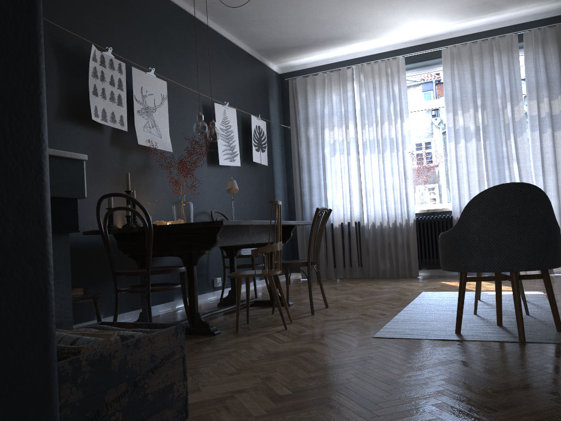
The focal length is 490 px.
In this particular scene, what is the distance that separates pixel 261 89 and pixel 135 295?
11.6 feet

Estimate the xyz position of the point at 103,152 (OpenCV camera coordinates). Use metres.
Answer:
(-1.37, -0.51, 3.75)

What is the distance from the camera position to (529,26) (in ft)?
18.7

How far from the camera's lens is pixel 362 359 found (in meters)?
2.30

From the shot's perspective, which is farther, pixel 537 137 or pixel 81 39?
pixel 537 137

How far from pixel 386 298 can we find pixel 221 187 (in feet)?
7.06

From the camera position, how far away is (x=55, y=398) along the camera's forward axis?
1101 mm

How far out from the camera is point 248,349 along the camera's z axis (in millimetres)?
2663

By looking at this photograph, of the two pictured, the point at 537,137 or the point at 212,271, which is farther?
the point at 537,137

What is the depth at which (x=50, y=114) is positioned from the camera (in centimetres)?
332

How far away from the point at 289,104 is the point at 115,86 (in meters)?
3.51

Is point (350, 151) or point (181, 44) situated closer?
point (181, 44)

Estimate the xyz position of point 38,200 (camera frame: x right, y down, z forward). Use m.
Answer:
(-0.55, -0.04, 1.10)

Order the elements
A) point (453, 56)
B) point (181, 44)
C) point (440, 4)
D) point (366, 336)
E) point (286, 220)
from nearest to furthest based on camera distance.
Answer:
point (366, 336) < point (181, 44) < point (440, 4) < point (453, 56) < point (286, 220)

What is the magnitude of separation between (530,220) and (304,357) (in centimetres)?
134

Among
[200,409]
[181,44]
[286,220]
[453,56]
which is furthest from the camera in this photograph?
[286,220]

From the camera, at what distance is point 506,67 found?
565 cm

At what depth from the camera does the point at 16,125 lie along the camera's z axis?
1.06 m

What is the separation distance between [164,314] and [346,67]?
13.3 feet

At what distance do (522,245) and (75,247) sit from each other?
2.85m

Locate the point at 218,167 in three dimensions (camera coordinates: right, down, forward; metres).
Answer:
(-0.67, -0.55, 5.30)

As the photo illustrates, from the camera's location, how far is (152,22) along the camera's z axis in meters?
4.41

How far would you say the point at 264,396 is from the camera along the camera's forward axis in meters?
1.86
